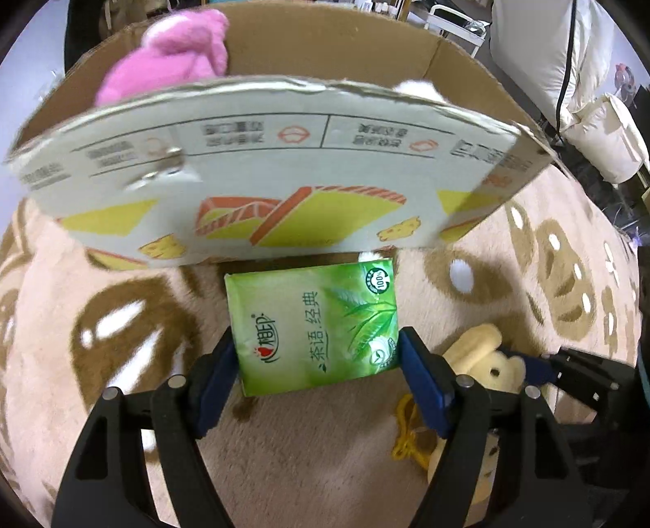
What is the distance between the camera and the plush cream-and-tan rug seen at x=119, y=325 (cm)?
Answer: 11.4 centimeters
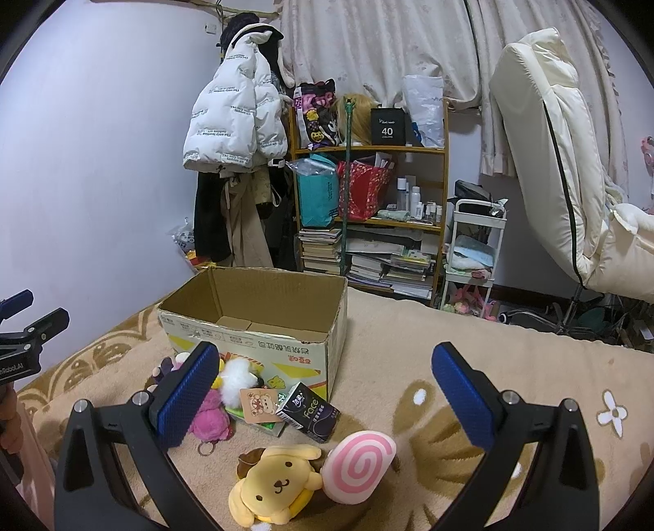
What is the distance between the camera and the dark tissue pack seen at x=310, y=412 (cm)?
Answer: 25.1 centimeters
